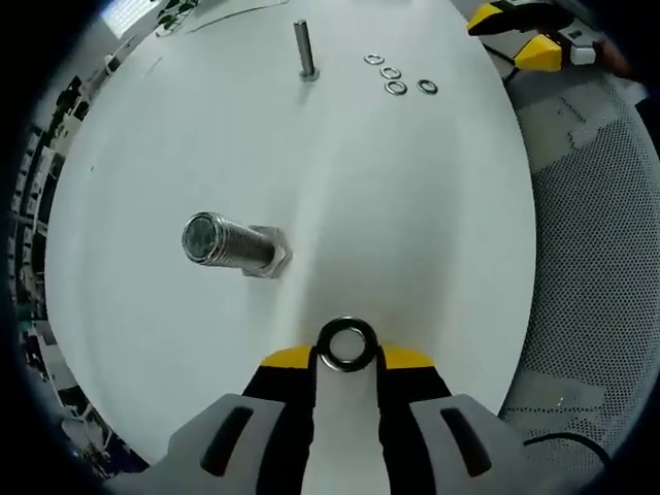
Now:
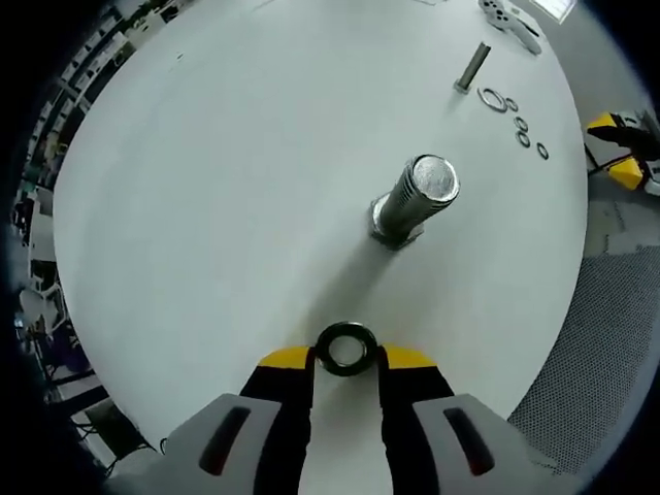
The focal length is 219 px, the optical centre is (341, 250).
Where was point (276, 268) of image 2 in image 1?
[203, 330]
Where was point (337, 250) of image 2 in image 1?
[234, 298]
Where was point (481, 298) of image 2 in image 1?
[395, 285]
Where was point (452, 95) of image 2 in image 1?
[300, 88]
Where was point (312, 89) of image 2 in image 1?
[179, 162]
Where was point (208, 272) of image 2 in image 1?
[168, 349]
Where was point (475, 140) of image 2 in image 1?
[332, 122]
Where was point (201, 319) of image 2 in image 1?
[180, 386]
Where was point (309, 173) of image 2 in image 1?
hidden
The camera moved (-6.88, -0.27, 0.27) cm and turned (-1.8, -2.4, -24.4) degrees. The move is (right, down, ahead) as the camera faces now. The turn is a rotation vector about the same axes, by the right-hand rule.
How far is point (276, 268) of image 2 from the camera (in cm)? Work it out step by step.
Same point in image 1: (203, 330)
Lens distortion: too large to triangulate
Depth ≈ 12.9 cm
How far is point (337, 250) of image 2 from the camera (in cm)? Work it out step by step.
Same point in image 1: (234, 298)
Lens distortion: too large to triangulate
Depth ≈ 12.9 cm
